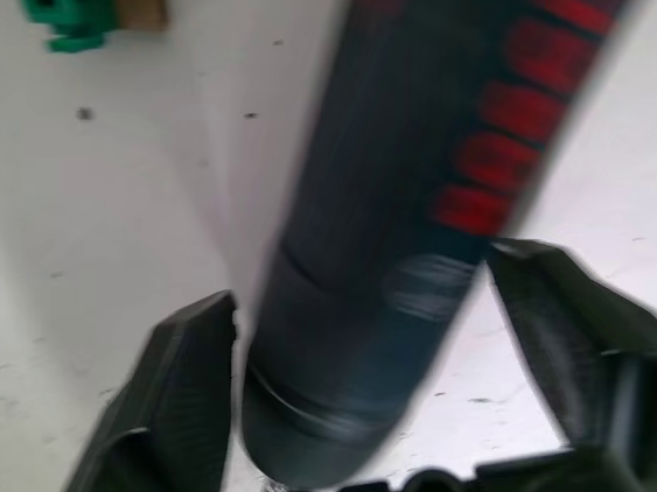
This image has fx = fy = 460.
farther object (the spot at pixel (x=229, y=156) | the spot at pixel (x=462, y=210)) - The spot at pixel (x=229, y=156)
the spot at pixel (x=270, y=430) z-depth - 10 cm
d_depth(the spot at pixel (x=342, y=426), the spot at pixel (x=533, y=44)) - 3 cm
the spot at pixel (x=406, y=51) distance to camera - 8 cm
the spot at pixel (x=229, y=156) ↔ the spot at pixel (x=270, y=430) distance - 6 cm
the spot at pixel (x=82, y=39) z-depth - 9 cm
